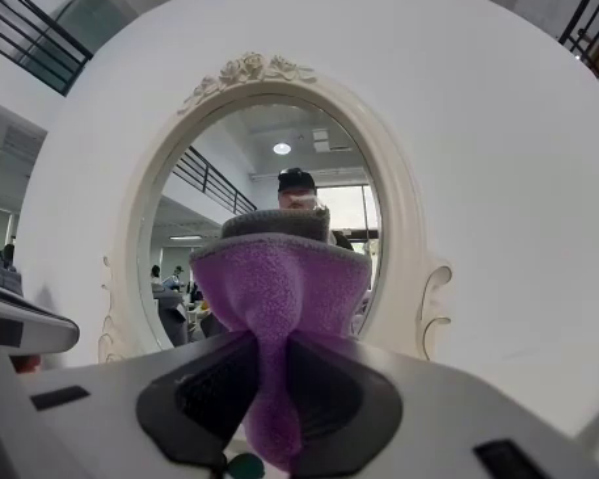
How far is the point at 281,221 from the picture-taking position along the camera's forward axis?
111 millimetres

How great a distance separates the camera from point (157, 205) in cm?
38.4

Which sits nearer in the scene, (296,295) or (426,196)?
(296,295)

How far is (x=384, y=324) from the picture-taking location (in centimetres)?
22.4

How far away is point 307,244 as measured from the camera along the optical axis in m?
0.108

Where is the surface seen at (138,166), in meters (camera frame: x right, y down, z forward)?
(-0.354, -0.165, 0.339)

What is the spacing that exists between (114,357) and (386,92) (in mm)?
706

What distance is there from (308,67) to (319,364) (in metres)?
0.439

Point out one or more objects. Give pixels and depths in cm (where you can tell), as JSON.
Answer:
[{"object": "mirror", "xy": [268, 217]}, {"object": "cloth", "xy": [275, 295], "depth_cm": 10.1}]

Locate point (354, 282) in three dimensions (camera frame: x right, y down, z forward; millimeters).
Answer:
(31, 24, 110)

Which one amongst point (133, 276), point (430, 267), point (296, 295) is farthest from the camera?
point (133, 276)

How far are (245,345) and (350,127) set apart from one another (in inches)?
12.42

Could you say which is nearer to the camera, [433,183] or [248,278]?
[248,278]

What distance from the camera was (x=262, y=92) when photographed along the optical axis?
35.2cm

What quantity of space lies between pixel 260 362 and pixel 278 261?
0.188ft

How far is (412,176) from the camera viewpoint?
0.813 ft

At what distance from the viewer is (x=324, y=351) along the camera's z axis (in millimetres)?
85

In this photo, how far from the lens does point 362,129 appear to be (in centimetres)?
27.0
